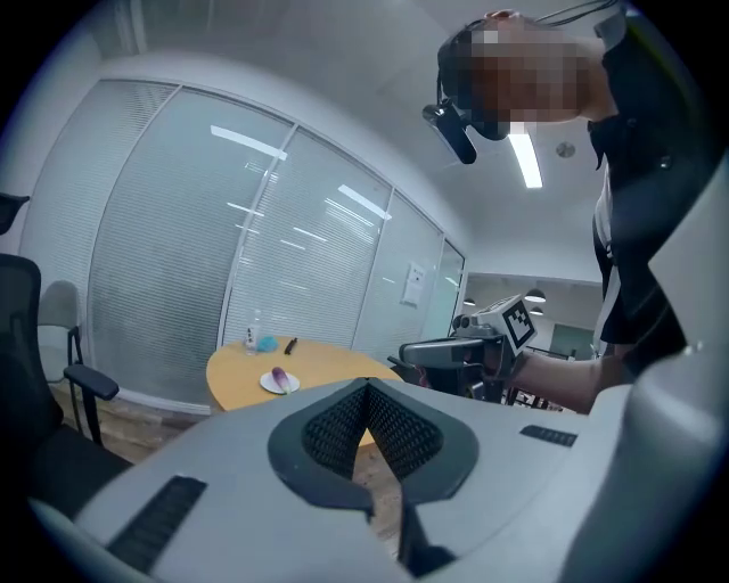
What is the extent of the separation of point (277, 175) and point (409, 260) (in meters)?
1.540

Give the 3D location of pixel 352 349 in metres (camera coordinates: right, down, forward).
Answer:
(-0.121, 0.544, 1.599)

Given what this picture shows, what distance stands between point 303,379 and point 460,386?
68.9cm

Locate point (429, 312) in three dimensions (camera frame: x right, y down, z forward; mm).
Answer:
(912, 284, 2323)

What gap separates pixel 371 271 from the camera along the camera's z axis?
1.624m

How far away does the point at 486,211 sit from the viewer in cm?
250.5

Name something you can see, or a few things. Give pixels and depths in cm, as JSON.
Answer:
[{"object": "table", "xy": [324, 366], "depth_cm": 88.4}, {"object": "eggplant", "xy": [279, 376], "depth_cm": 59.3}]

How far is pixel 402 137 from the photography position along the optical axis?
1.665m

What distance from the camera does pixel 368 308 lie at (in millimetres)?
1659

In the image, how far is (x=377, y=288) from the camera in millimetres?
1701

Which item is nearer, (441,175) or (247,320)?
(247,320)

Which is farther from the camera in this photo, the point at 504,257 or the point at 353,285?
the point at 504,257

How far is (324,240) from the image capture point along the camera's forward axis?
1.328 meters

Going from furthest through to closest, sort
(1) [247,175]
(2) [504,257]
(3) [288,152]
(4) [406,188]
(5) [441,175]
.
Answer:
1. (2) [504,257]
2. (5) [441,175]
3. (4) [406,188]
4. (3) [288,152]
5. (1) [247,175]

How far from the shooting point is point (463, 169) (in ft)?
6.298

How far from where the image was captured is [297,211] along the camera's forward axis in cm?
117.5

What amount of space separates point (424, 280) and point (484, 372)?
6.709 ft

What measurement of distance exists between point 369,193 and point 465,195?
6.345 ft
